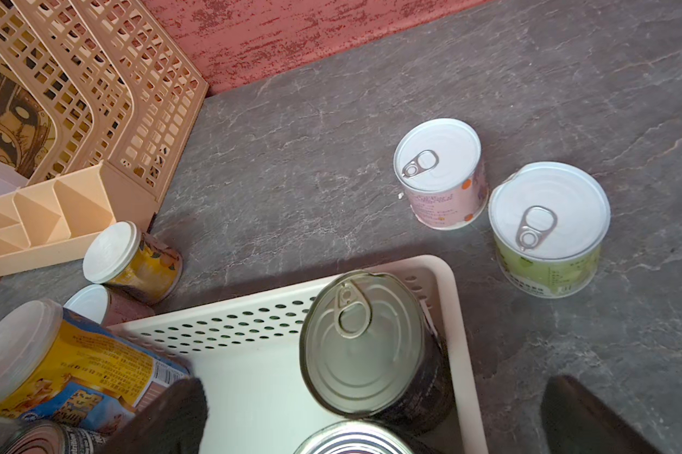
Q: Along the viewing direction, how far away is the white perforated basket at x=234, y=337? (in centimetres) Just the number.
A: 32.2
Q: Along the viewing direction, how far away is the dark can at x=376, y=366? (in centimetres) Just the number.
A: 19.1
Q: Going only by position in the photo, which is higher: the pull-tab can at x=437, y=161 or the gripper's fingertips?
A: The pull-tab can at x=437, y=161
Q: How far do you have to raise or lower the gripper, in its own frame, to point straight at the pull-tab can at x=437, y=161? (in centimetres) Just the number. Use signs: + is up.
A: -3.0
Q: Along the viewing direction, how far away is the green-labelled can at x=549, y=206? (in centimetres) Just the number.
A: 25.4
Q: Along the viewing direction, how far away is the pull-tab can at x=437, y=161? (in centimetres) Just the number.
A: 31.4
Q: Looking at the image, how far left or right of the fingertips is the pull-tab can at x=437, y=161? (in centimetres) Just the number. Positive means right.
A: 5.7
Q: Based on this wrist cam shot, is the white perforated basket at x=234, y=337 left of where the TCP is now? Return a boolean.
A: True
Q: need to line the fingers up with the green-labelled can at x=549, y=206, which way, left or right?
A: right
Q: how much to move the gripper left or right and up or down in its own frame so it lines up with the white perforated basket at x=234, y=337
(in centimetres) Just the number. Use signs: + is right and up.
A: [-11.9, -16.3]
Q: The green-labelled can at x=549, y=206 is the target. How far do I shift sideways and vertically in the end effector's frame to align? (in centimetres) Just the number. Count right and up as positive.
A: [12.5, -3.4]
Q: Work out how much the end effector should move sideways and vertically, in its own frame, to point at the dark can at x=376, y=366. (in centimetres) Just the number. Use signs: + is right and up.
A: [0.3, -7.4]
